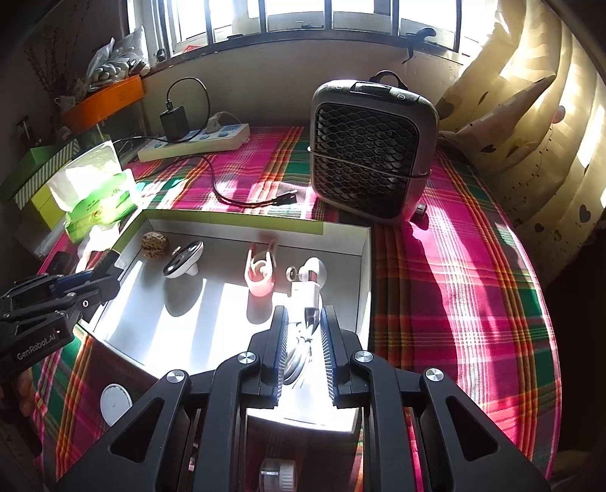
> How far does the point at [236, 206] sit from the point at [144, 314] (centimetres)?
15.5 cm
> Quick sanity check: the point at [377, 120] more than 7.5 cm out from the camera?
yes
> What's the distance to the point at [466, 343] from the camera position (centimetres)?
14.3 cm
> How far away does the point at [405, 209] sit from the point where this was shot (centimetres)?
19.5 cm
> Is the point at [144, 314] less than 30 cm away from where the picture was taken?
yes
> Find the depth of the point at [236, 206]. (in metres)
0.259 m
